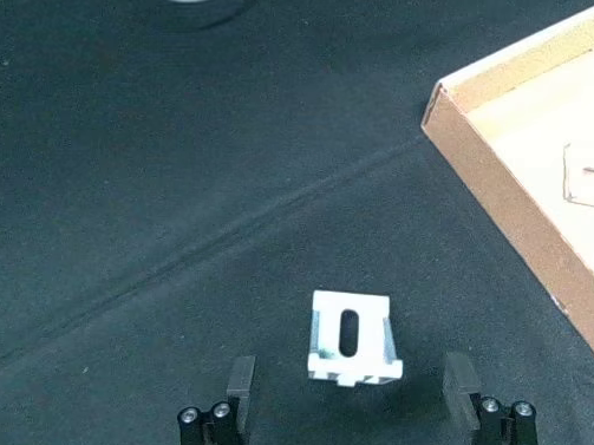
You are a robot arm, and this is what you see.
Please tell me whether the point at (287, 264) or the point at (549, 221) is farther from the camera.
the point at (287, 264)

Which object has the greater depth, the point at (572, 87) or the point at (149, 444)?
the point at (572, 87)

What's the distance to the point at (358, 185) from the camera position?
around 9.7 in

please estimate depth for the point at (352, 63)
around 10.9 in

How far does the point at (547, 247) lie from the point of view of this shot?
around 8.2 in

